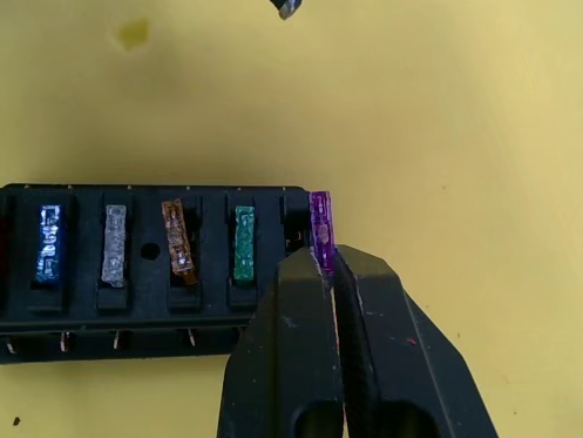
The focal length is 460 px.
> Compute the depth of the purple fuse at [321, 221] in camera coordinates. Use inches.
approximately 4.7 inches
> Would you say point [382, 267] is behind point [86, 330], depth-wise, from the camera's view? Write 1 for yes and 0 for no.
0
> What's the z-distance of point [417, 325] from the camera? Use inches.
approximately 2.8 inches
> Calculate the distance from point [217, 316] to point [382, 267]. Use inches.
approximately 1.9 inches
